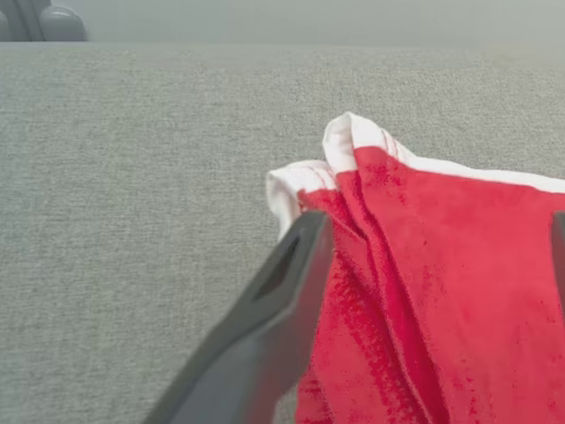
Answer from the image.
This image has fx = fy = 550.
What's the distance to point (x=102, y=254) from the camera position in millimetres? Approximately 241 millimeters.
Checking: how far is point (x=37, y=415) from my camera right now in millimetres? Approximately 198 millimeters.
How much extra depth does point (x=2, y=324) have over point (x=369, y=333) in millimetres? Approximately 90 millimeters.
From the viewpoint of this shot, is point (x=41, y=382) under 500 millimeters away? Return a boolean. True
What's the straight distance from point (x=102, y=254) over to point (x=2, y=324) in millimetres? Approximately 40 millimeters.
